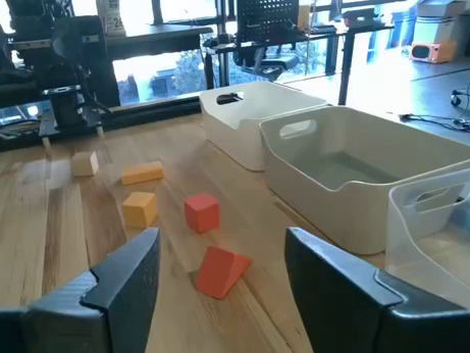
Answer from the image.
The forward offset of the plain wood block seen at (x=140, y=204) from the gripper's fingertips along the approach axis is 9.6 inches.
In this image, the plain wood block seen at (x=140, y=204) sits on the gripper's left.
The sideways correction needed to align the end effector with the white bin seen at (x=342, y=153) is 7.7 inches to the right.
